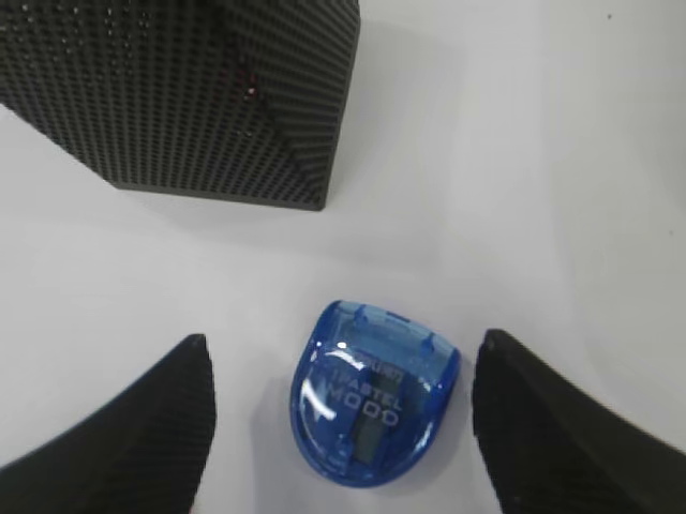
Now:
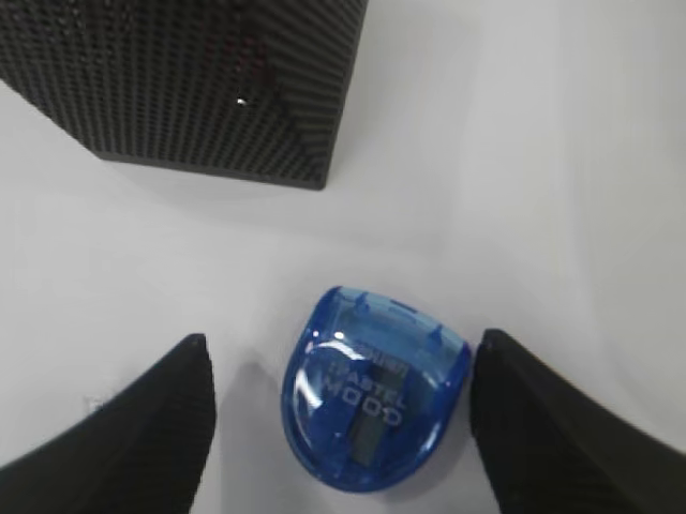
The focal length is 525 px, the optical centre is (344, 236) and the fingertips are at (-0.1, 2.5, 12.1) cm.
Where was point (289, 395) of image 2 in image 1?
[297, 401]
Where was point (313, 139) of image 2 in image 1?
[311, 164]
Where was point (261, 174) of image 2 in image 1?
[263, 197]
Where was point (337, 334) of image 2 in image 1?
[339, 344]
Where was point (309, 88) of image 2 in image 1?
[304, 115]
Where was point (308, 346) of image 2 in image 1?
[312, 355]
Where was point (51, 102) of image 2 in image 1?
[61, 130]
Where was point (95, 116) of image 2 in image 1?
[102, 143]
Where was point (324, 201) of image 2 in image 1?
[323, 222]
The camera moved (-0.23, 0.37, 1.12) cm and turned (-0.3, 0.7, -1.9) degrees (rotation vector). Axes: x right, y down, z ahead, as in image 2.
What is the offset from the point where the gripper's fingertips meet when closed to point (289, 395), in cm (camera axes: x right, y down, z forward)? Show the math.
In image 1: (297, 401)
Lens distortion: small
With the camera's turn undone = (297, 401) rotated by (0.3, -0.7, 1.9) degrees = (285, 396)
Shift in x = 285 - 289 = -4 px, too small to triangulate
Depth by eye ≈ 11.5 cm
Right of the camera = (x - centre x) · depth / focal length = (289 - 344) · 11.5 / 525 = -1.2 cm
Down from the camera = (y - centre y) · depth / focal length = (395 - 236) · 11.5 / 525 = 3.5 cm
From the fingertips = (right, down, depth) - fingertips = (-1.2, 3.5, 11.5) - (-0.1, 2.5, 12.1) = (-1.1, 1.0, -0.6) cm
Between the fingers? yes
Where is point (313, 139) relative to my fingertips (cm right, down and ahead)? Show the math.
In image 1: (311, 164)
Lens distortion: small
With the camera's turn undone = (311, 164) rotated by (0.3, -0.7, 1.9) degrees = (307, 160)
Shift in y = 160 - 139 = 21 px
Pixels from centre = 160 - 236 = -76 px
Depth = (focal length · move down - pixels from centre · move ahead) / shift = (525 · 0.37 - (-76) · 1.12) / 21 = (194.25 - (-85.12)) / 21 = 279.37 / 21 = 13.3 cm
Right of the camera = (x - centre x) · depth / focal length = (313 - 344) · 13.3 / 525 = -0.8 cm
Down from the camera = (y - centre y) · depth / focal length = (139 - 236) · 13.3 / 525 = -2.5 cm
From the fingertips = (right, down, depth) - fingertips = (-0.8, -2.5, 13.3) - (-0.1, 2.5, 12.1) = (-0.7, -5.0, 1.2) cm
Between the fingers? no
